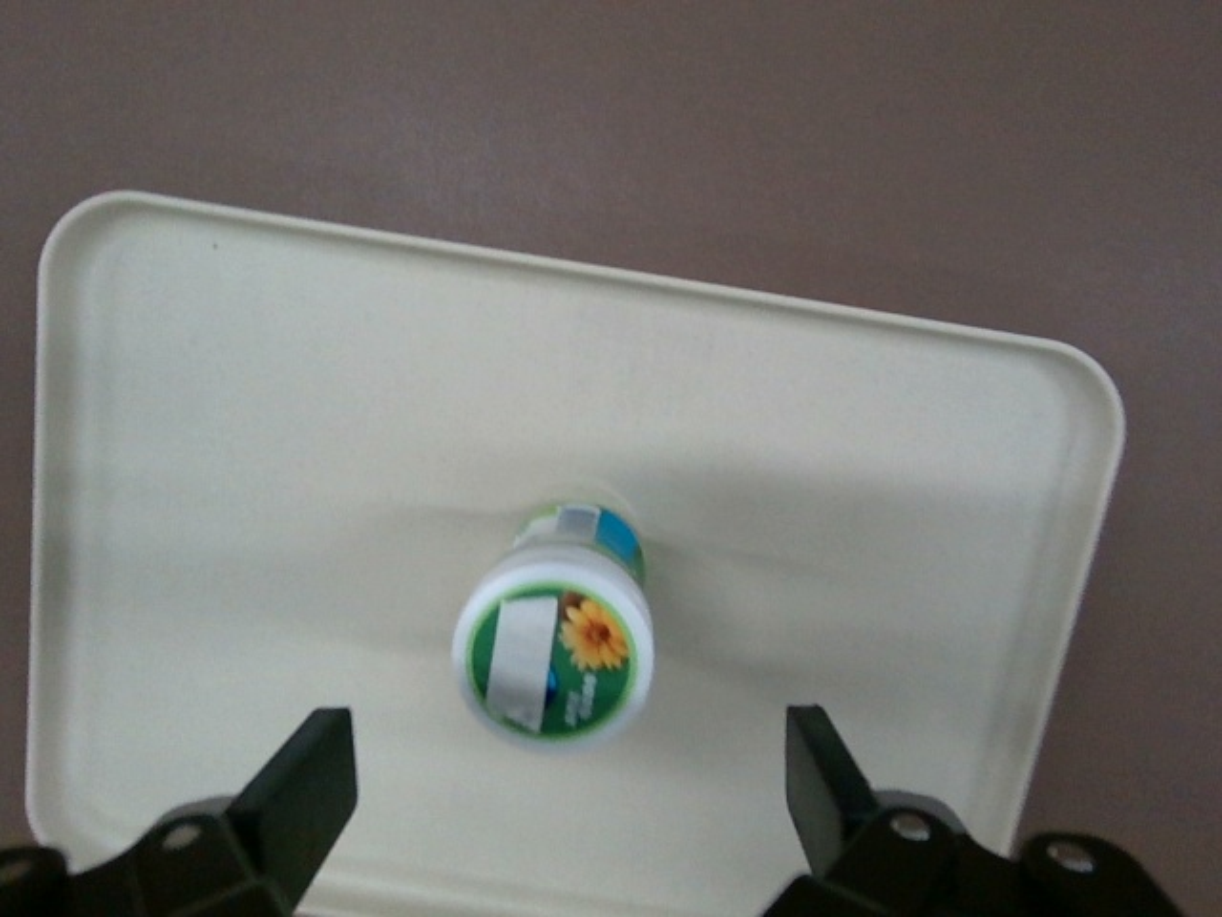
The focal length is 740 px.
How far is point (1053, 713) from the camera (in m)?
0.29
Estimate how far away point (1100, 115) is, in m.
0.25
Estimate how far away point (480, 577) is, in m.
0.28
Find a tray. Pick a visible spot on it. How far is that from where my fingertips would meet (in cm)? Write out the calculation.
Where the fingertips would meet: at (573, 712), depth ≈ 15.5 cm
Tray: at (231, 440), depth ≈ 27.4 cm
Ahead = object depth - fingertip depth = 27.4 - 15.5 = 11.9 cm
Right of the fingertips ≈ -13.6 cm
Down from the fingertips ≈ -6.1 cm
Straight-line distance = √(ahead² + right² + down²) = √(11.9² + (-13.6)² + (-6.1)²) = 19.1 cm
